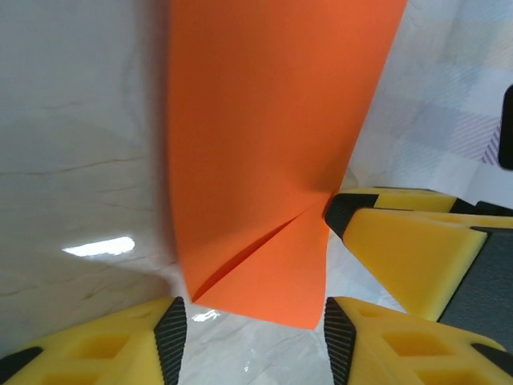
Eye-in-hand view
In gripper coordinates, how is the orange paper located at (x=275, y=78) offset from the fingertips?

Right 0.6 cm, then up 6.3 cm, then forward 2.6 cm

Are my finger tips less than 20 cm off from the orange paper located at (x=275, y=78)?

Yes

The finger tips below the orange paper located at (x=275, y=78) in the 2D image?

Yes

